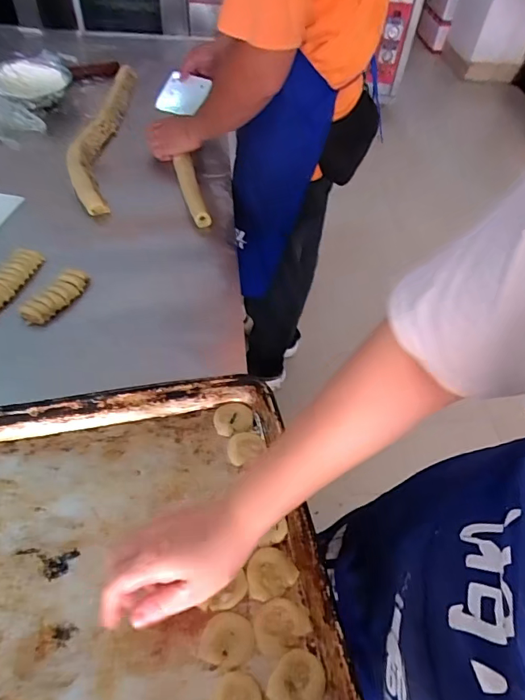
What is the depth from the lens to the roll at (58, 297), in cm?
72.0
